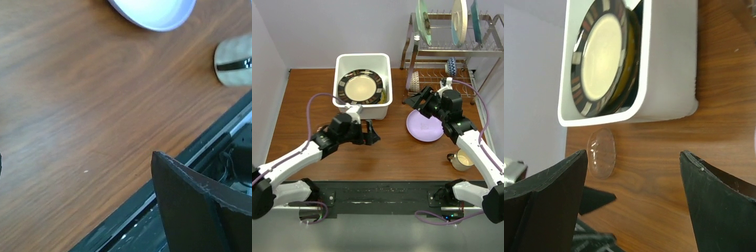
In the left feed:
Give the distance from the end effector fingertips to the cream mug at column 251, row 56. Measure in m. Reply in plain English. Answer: Measured at the fingertips, my distance to the cream mug at column 251, row 56 is 0.378 metres.
